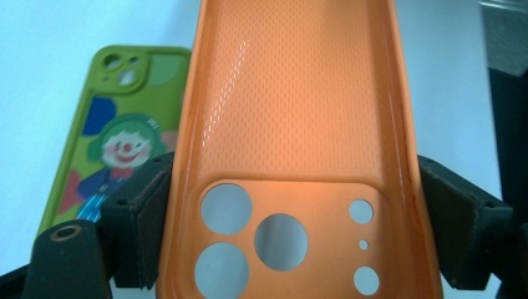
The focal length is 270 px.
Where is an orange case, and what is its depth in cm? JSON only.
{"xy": [295, 126], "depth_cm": 9.0}
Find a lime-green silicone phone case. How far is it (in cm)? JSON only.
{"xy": [123, 131], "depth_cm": 17.1}
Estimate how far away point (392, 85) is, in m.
0.094
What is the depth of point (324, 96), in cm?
9.4
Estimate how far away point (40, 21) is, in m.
0.217
